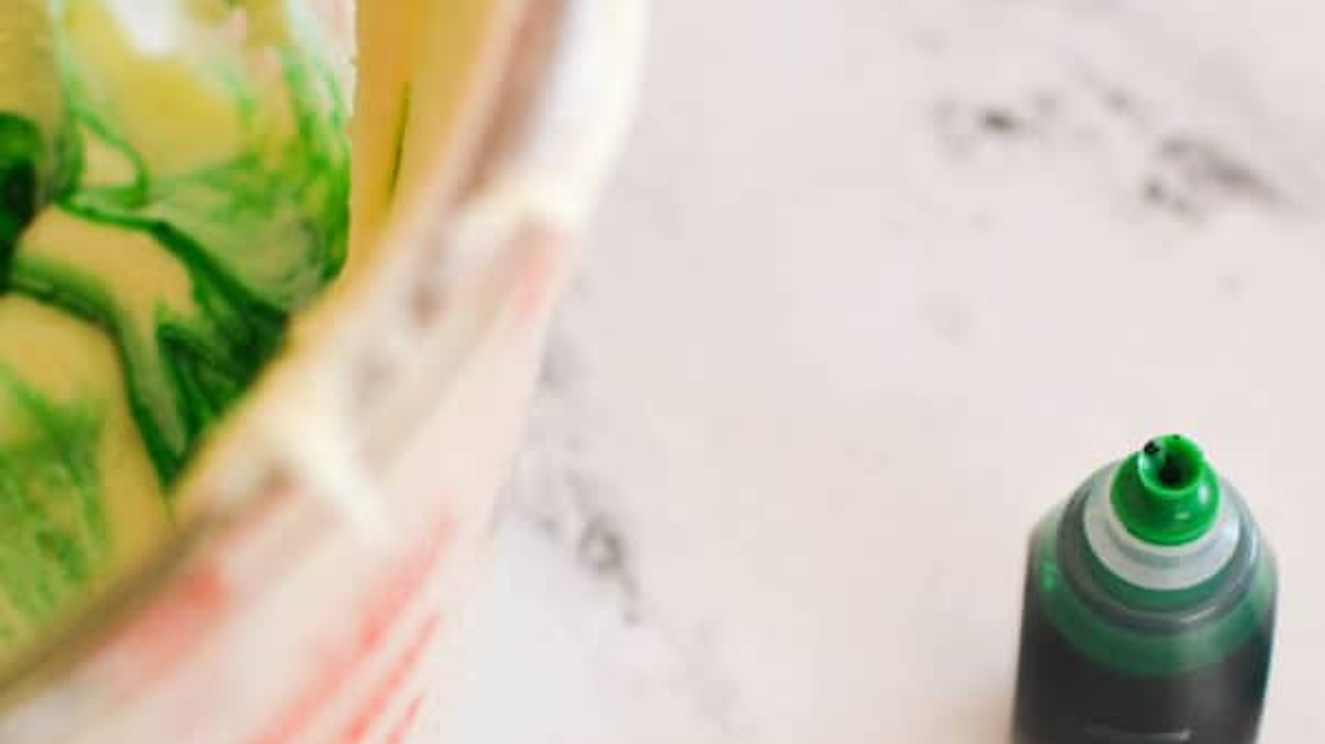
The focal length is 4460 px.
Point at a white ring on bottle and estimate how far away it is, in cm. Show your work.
Position in the image: (1158, 555)
Edge pixels: (1086, 529), (1235, 555)
Apparent span = sqrt((1235 - 1086)^2 + (555 - 529)^2) = 151 px
Actual span ≈ 1.3 cm
Depth = focal length * actual span / apparent span = 4460 * 1.3 / 151 = 38.4 cm
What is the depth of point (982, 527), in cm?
43.3
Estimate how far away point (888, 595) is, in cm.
43.0
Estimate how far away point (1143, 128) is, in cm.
45.0
